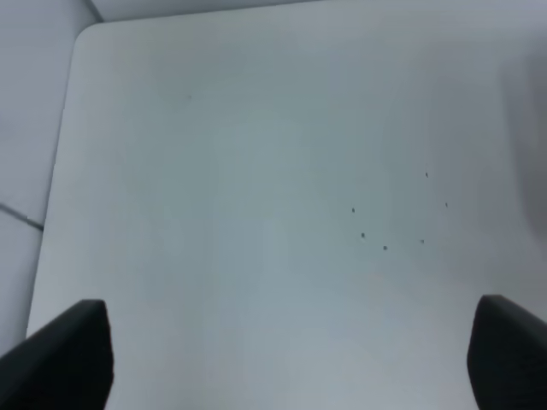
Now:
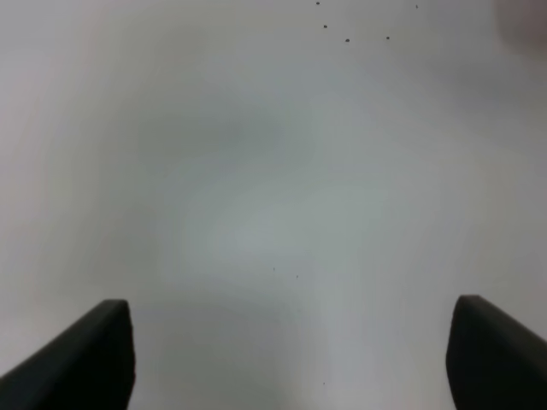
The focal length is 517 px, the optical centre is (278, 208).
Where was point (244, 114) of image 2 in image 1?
[303, 335]
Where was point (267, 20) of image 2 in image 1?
[309, 233]
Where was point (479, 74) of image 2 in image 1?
[513, 272]
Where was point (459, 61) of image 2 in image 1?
[493, 258]
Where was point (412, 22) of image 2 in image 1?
[443, 220]
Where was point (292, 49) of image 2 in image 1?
[336, 262]
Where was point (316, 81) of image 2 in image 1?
[363, 294]
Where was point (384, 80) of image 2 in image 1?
[425, 287]
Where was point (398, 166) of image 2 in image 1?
[450, 379]
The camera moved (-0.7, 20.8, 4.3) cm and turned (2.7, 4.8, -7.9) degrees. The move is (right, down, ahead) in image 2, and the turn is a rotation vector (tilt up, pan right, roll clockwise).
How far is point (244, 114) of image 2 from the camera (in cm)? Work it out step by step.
Match in image 1: (303, 335)
Lens distortion: small
Corrected for the turn = (303, 335) rotated by (-2.7, -4.8, 7.9) degrees = (240, 360)
Disparity in y = 360 − 114 = 246 px
Pixels from centre = 360 − 208 = 152 px
Depth = (focal length × move down − pixels from centre × move ahead) ÷ disparity = (517 × 20.8 − 152 × 4.3) ÷ 246 = (10753.6 − 653.6) ÷ 246 = 10100 ÷ 246 = 41.1 cm
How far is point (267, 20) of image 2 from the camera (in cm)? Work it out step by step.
Match in image 1: (309, 233)
Lens distortion: small
Corrected for the turn = (309, 233) rotated by (-2.7, -4.8, 7.9) degrees = (260, 258)
Disparity in y = 258 − 20 = 238 px
Pixels from centre = 258 − 208 = 50 px
Depth = (focal length × move down − pixels from centre × move ahead) ÷ disparity = (517 × 20.8 − 50 × 4.3) ÷ 238 = (10753.6 − 215) ÷ 238 = 10538.6 ÷ 238 = 44.3 cm
